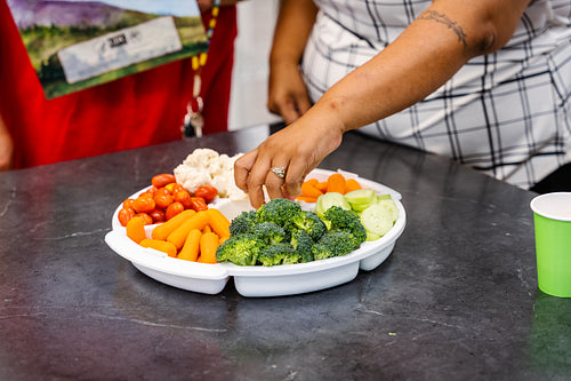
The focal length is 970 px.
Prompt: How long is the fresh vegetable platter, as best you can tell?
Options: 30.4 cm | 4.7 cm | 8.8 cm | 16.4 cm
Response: 30.4 cm

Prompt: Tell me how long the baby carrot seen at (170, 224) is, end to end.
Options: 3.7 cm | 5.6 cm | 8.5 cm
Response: 5.6 cm

